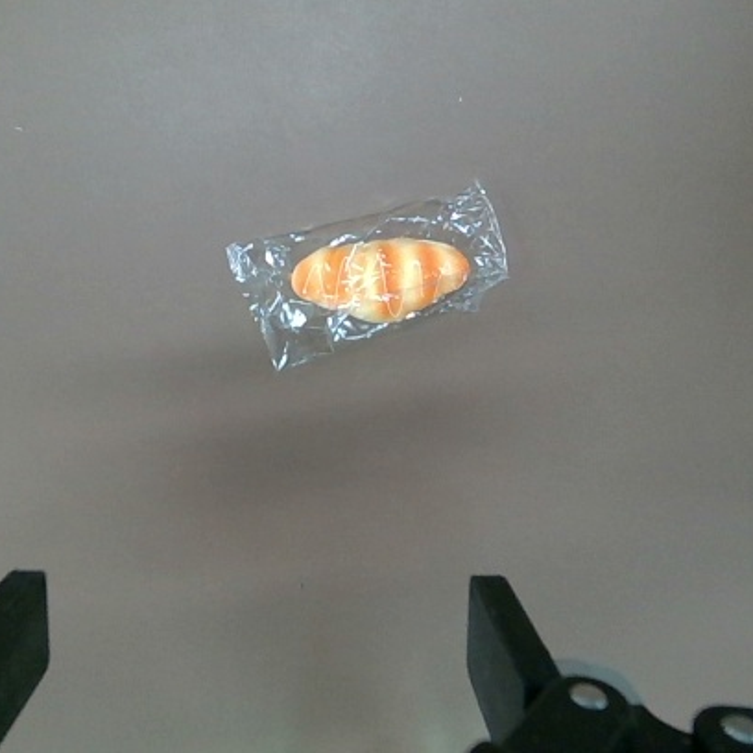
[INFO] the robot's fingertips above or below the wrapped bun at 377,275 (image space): below
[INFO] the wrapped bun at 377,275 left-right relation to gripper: right
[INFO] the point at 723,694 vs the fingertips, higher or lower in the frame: lower
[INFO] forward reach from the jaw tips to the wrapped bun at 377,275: 0.387 m
